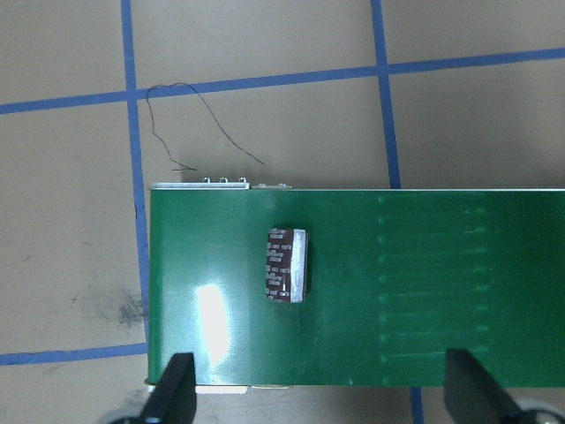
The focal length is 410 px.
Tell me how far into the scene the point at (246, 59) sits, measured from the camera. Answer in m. 0.393
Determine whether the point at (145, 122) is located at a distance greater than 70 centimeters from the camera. No
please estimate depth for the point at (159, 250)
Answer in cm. 31.6
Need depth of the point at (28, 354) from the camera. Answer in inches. 15.1
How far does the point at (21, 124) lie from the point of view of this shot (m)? 0.395
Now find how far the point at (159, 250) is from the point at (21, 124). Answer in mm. 211
